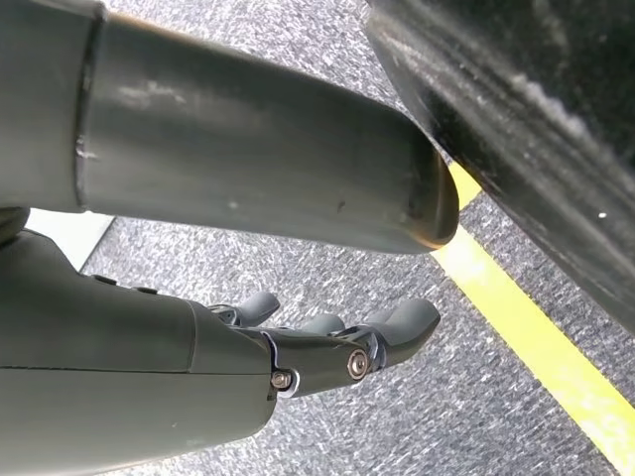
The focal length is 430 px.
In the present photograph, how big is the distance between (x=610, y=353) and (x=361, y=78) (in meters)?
0.65

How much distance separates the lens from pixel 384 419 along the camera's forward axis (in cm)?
77.2

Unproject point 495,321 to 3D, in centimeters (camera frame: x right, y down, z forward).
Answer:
(28.6, 13.5, 68.1)

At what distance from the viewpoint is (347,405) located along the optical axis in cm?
81.9

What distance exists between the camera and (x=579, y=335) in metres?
0.61

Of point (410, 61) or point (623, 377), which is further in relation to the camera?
point (623, 377)

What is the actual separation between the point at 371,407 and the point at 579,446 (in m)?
0.34

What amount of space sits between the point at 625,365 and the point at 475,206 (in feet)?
1.02

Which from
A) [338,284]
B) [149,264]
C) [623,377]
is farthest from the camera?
[149,264]

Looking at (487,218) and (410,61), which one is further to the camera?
(487,218)

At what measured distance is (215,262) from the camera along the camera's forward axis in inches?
42.61

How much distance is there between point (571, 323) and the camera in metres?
0.62

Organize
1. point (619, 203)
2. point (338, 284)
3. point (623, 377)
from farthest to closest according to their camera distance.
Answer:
point (338, 284) → point (623, 377) → point (619, 203)

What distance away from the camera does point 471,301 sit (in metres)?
0.71

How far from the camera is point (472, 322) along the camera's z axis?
27.70 inches

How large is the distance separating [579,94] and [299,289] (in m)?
0.89

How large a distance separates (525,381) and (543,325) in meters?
0.09

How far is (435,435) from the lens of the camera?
0.71m

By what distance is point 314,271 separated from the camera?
0.90 metres

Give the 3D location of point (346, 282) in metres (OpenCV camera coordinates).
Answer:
(0.059, 0.088, 0.853)

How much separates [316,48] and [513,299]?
670 mm

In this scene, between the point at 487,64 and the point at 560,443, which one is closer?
the point at 487,64

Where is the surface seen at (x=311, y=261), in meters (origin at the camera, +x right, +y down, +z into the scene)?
(-0.013, 0.050, 0.908)
